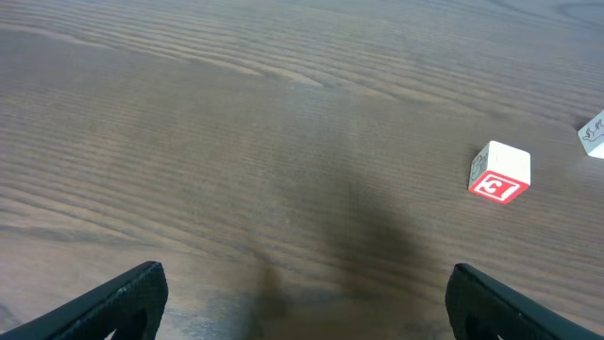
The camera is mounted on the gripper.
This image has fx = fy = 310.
- distance left right from fingers to the wooden cube @ <500, 171>?
- Right 13.9 cm.
- Depth of the wooden cube @ <500, 171> from the viewer?
- 21.5 cm.
